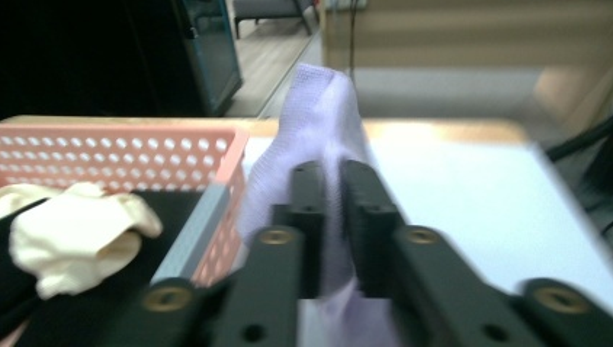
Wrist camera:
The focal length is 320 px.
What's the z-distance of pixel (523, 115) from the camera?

1.59 metres.

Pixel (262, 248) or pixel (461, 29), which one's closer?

Pixel (262, 248).

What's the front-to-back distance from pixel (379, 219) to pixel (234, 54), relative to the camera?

1.92 metres.

